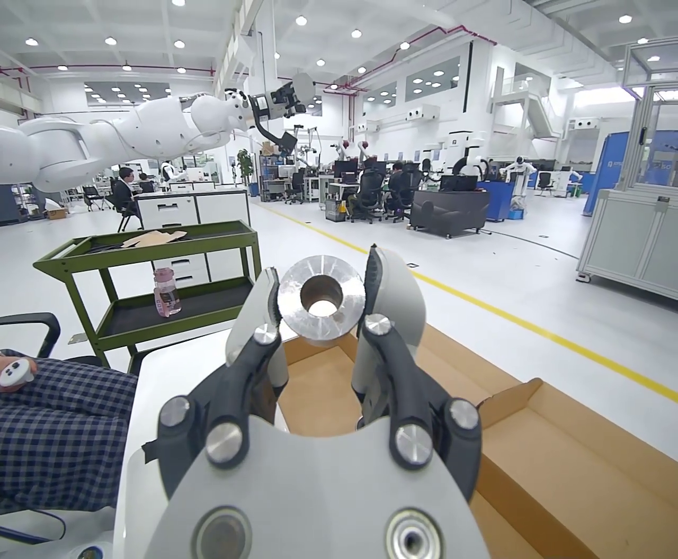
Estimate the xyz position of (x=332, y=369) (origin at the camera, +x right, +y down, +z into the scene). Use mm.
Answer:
(0, 214, 546)

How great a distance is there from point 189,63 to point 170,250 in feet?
25.500

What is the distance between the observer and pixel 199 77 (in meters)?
6.331

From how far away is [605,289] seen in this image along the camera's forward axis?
1886 mm

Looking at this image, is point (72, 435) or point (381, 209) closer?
point (72, 435)

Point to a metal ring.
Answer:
(295, 314)

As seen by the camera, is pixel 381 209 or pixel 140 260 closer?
pixel 140 260

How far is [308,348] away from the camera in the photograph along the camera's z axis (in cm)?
57.3

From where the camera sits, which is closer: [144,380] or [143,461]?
[143,461]

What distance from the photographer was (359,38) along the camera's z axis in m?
4.776

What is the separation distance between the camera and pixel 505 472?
28.7 centimetres

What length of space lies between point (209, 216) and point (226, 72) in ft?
17.821

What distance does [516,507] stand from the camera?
0.276 meters

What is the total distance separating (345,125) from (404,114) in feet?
4.753

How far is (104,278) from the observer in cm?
106.6

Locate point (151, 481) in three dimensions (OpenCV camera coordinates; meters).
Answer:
(-0.250, 0.292, 0.325)

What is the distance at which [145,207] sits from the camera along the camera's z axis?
1.488 metres

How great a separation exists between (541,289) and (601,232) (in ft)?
2.017
